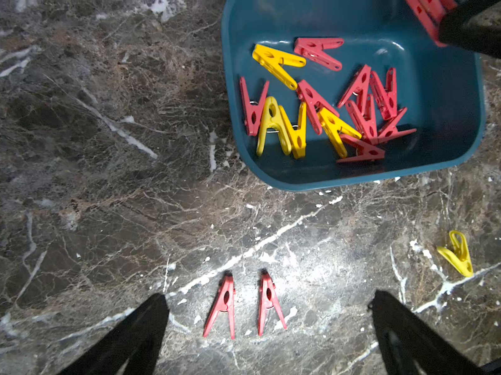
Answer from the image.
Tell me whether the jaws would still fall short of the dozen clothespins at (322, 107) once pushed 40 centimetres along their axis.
No.
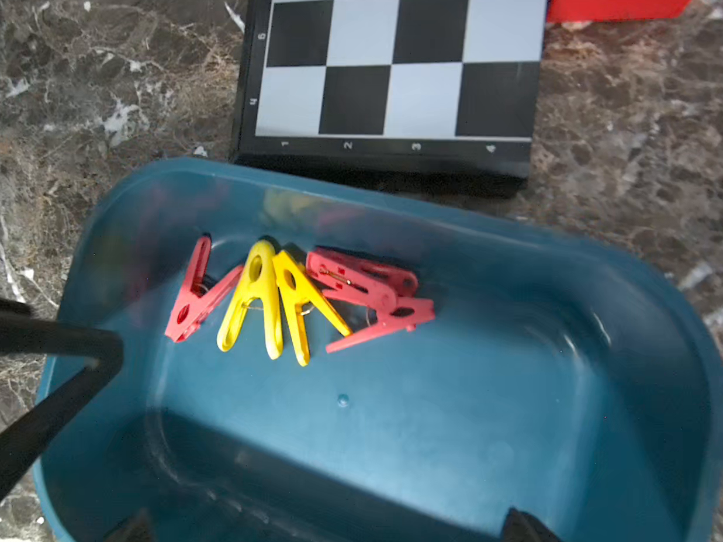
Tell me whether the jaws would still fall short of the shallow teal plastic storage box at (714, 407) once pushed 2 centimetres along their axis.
Yes.
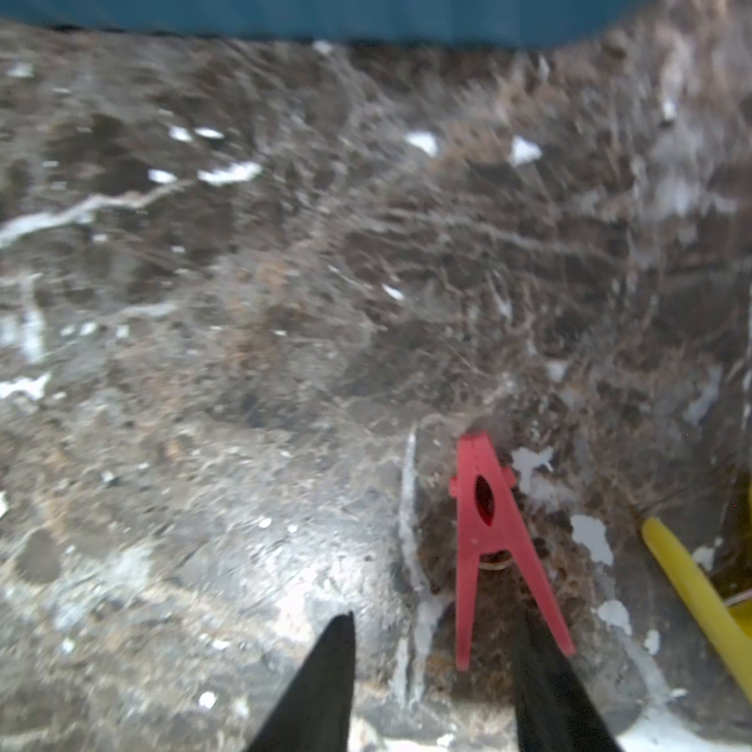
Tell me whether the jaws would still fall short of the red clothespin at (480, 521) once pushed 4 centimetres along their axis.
No.
